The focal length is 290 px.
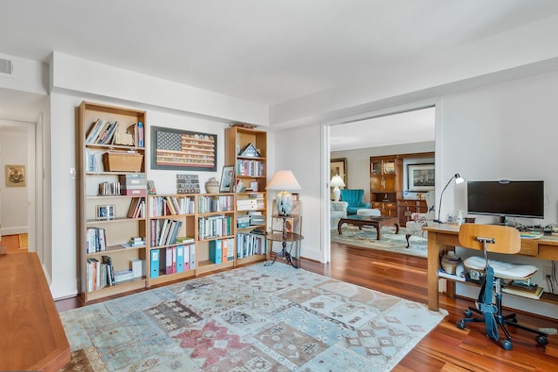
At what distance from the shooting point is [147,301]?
2844mm

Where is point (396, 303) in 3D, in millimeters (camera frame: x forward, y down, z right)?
(2797, 1148, 1140)

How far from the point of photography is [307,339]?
215 cm

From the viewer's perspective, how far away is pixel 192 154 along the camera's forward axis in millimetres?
4023

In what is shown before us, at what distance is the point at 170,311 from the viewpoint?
2.62m

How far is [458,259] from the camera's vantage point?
2.66 meters

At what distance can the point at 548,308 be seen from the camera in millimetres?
2494

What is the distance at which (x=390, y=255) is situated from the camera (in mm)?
4717

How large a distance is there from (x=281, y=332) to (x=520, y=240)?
1920 millimetres

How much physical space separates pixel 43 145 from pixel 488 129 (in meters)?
4.91

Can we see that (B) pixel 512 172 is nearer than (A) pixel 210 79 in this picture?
Yes

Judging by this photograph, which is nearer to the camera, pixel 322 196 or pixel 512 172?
pixel 512 172

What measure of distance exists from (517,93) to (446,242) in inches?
59.1

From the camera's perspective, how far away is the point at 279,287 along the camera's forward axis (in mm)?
3227

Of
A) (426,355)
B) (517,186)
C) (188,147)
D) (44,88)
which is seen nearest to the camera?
(426,355)

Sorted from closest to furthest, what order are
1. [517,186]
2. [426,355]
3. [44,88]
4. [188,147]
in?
[426,355], [517,186], [44,88], [188,147]

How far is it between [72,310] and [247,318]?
1664mm

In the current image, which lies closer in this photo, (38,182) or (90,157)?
(90,157)

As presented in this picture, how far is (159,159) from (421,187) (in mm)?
7099

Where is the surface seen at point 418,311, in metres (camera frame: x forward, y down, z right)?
(2.63, 1.15, 1.28)

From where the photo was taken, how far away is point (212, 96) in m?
3.94

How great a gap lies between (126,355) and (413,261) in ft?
12.8

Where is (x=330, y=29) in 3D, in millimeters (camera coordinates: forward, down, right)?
(2402, -1282, 427)
